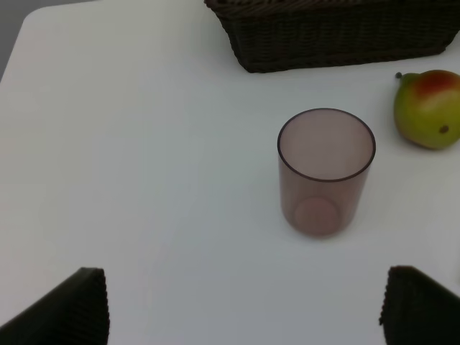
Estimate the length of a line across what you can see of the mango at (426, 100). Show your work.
Actual span ≈ 6.4 cm
Opposite edges: (426, 71), (426, 147)
Apparent span = 147 - 71 = 76 px
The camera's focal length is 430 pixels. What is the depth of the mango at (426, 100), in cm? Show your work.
Depth = focal length × actual span / apparent span = 430 × 6.4 / 76 = 36.2 cm
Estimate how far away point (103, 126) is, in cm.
44.9
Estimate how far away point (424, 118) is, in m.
0.358
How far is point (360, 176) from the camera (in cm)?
28.1
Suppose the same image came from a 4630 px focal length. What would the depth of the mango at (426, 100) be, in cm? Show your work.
Depth = focal length × actual span / apparent span = 4630 × 6.4 / 76 = 389.9 cm
